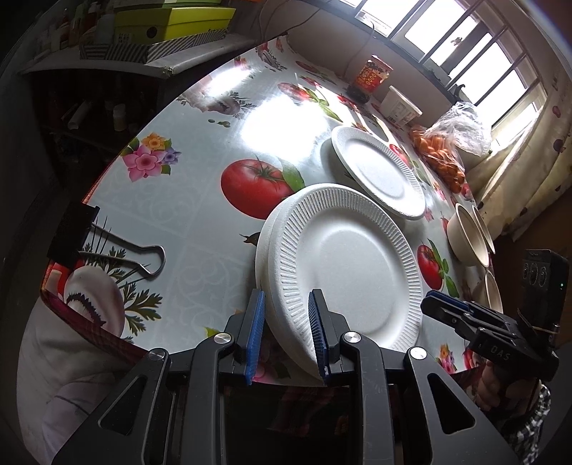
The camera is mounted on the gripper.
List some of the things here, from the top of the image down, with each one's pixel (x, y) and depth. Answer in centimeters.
- red container: [375, 71]; 37.9 cm
- white plastic tub: [395, 107]; 45.8 cm
- white bottle: [119, 110]; 39.8 cm
- white paper plate: [378, 170]; 29.1 cm
- beige paper bowl: [465, 238]; 26.2 cm
- white paper plate: [334, 239]; 17.7 cm

